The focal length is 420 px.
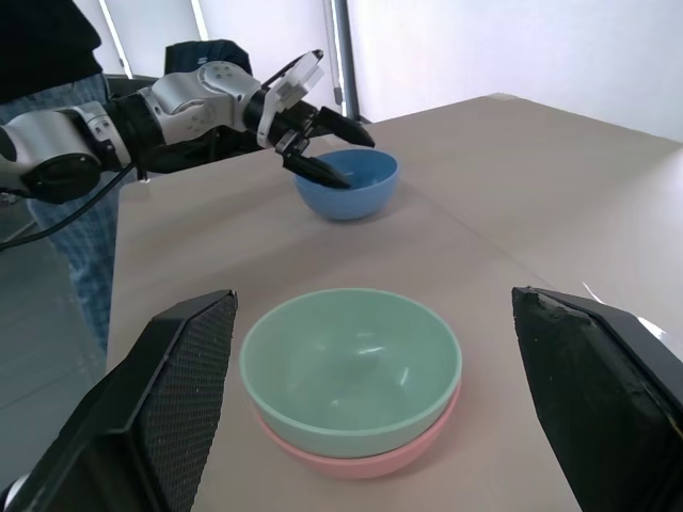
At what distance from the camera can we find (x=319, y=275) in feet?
1.410

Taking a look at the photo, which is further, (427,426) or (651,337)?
(427,426)

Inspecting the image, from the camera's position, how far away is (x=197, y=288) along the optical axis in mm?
428

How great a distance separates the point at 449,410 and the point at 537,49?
0.923m

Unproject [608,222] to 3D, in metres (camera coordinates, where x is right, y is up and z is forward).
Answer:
(0.306, 0.037, 0.467)

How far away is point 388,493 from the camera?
0.252m

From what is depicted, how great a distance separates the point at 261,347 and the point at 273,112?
259 millimetres

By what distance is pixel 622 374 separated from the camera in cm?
6.4

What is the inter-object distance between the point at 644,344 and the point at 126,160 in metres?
0.453

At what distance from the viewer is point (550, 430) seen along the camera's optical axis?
3.24 inches

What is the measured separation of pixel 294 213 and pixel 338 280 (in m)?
0.142

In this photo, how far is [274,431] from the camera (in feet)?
0.767

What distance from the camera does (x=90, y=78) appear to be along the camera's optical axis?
840mm

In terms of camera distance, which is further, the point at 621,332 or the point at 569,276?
the point at 569,276

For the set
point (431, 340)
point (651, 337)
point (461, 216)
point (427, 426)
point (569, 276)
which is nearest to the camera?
point (651, 337)

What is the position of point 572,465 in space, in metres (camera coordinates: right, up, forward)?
(0.042, -0.038, 0.074)

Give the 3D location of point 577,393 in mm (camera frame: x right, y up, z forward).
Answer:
(42, -24, 73)

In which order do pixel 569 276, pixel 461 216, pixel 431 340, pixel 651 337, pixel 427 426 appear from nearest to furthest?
pixel 651 337 < pixel 427 426 < pixel 431 340 < pixel 569 276 < pixel 461 216

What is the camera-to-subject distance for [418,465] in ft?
0.868

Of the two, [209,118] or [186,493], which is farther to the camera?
[209,118]

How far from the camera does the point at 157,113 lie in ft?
1.384

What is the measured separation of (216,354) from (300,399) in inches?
8.85

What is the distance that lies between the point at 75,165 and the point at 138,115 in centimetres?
7.9
